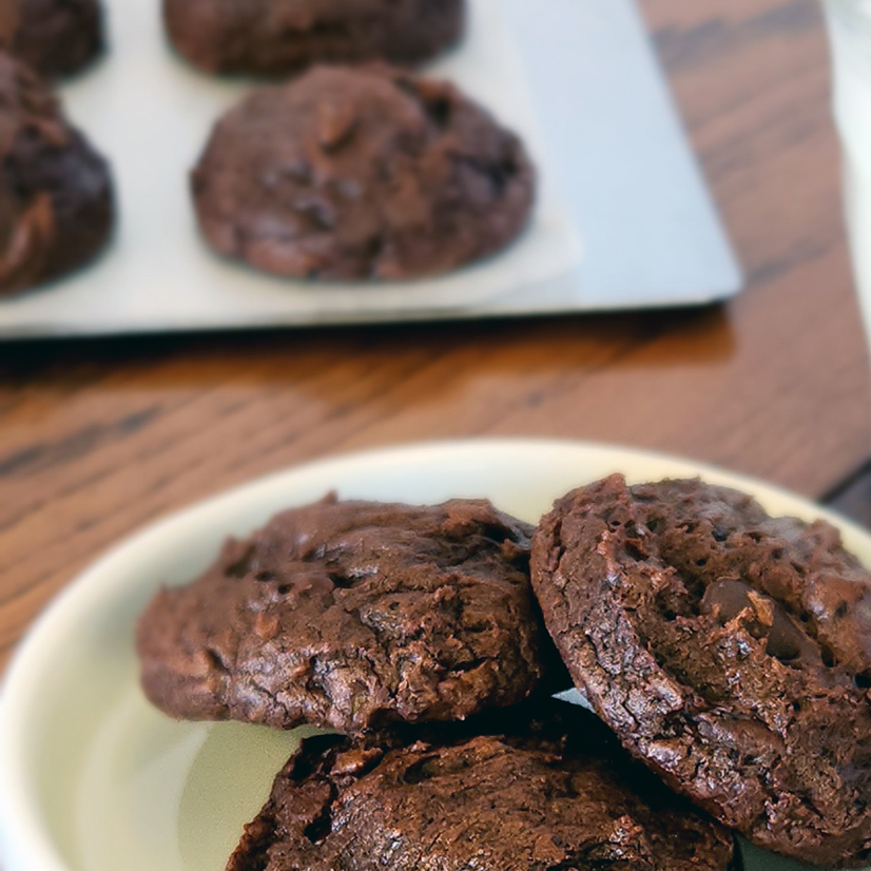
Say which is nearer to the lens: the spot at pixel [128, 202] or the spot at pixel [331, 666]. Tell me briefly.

That would be the spot at pixel [331, 666].

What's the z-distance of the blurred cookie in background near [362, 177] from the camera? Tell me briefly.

Maybe 50.4 centimeters.

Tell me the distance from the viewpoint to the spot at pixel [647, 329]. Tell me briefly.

Roughly 51.7 centimeters from the viewpoint.

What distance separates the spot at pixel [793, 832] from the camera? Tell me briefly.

About 34.3 centimeters.

